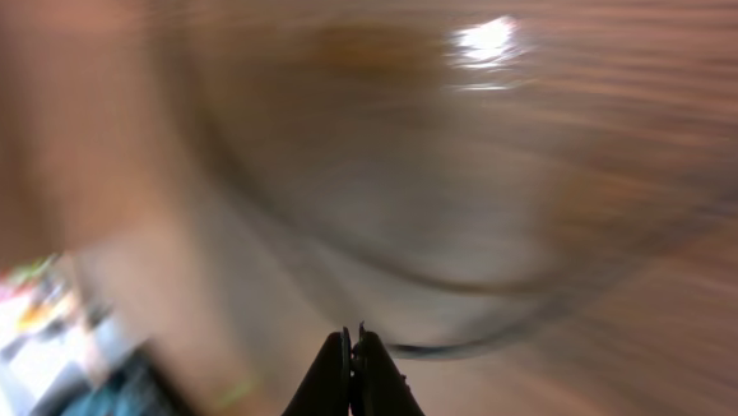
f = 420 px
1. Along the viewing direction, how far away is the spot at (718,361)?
It's roughly 9.0 centimeters from the lens.
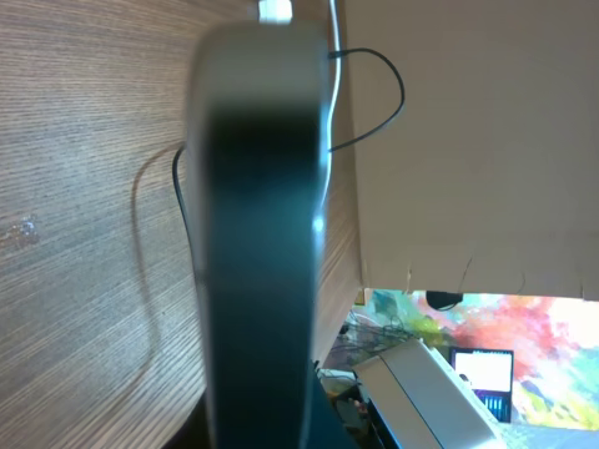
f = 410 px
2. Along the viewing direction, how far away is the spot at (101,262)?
It's roughly 26.4 centimeters from the lens.
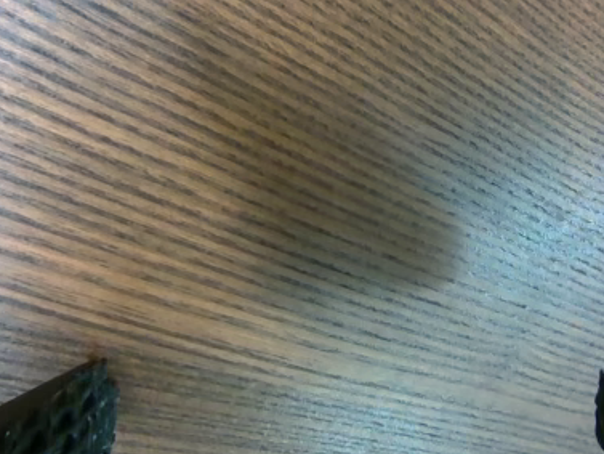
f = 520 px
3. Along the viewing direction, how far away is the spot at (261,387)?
It's roughly 11.2 centimeters from the lens.
